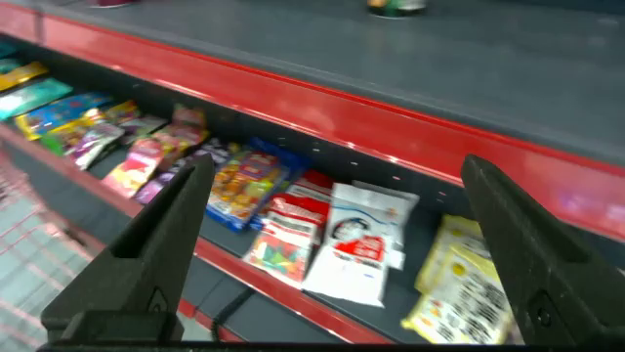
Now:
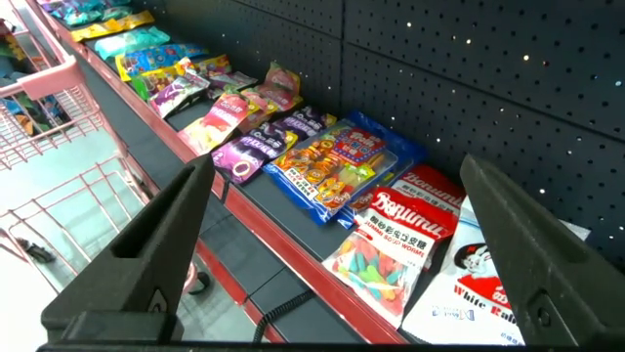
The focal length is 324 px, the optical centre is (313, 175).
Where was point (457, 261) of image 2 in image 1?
[332, 235]
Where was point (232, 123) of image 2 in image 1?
[151, 164]
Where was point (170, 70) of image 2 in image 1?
[80, 123]
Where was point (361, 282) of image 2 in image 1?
[271, 265]
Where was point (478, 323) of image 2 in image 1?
[348, 271]
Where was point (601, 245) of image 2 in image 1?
[425, 203]
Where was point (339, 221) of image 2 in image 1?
[252, 226]
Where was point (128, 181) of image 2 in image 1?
[52, 233]
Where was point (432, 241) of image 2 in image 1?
[315, 225]
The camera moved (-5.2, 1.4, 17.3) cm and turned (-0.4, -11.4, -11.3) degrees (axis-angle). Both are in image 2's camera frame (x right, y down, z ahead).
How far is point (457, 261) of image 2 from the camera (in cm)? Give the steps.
Match in image 1: (332, 235)
Lens distortion: small
Without the rotation = (332, 235) rotated by (0.4, 11.4, 11.3) degrees = (385, 243)
Parallax in x = 385 − 457 = -72 px
Pixels from centre = 385 − 313 = 72 px
Depth = (focal length × move right − pixels from centre × move ahead) ÷ parallax = (324 × (-5.2) − 72 × 17.3) ÷ (-72) = (-1684.8 − 1245.6) ÷ (-72) = -2930.4 ÷ (-72) = 40.7 cm
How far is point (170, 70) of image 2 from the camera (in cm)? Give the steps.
Match in image 1: (80, 123)
Lens distortion: small
Without the rotation = (80, 123) rotated by (0.4, 11.4, 11.3) degrees = (179, 92)
Parallax in y = 92 − 70 = 22 px
Pixels from centre = 92 − 175 = -83 px
Depth = (focal length × move down − pixels from centre × move ahead) ÷ parallax = (324 × 1.4 − (-83) × 17.3) ÷ 22 = (453.6 − (-1435.9)) ÷ 22 = 1889.5 ÷ 22 = 85.9 cm
